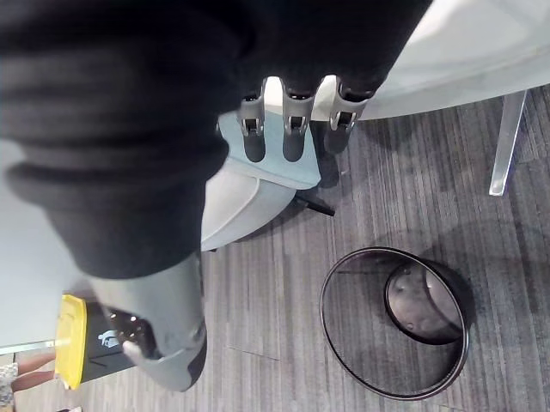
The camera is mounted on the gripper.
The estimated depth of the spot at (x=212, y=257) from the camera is 126.1 centimeters.
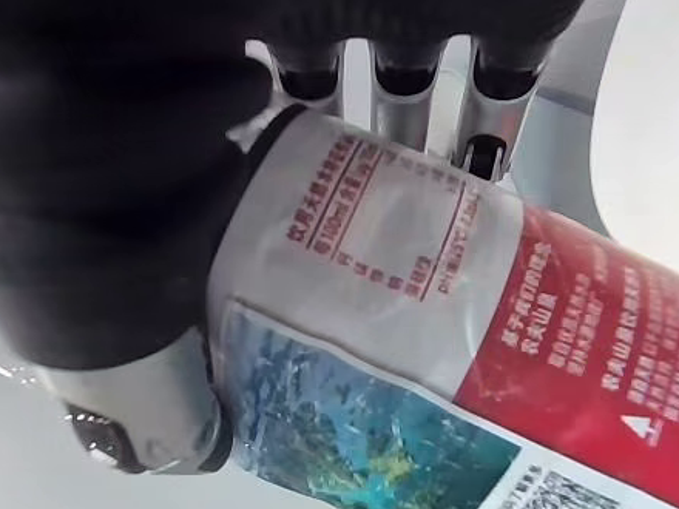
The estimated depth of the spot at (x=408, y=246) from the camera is 8.0 centimeters.
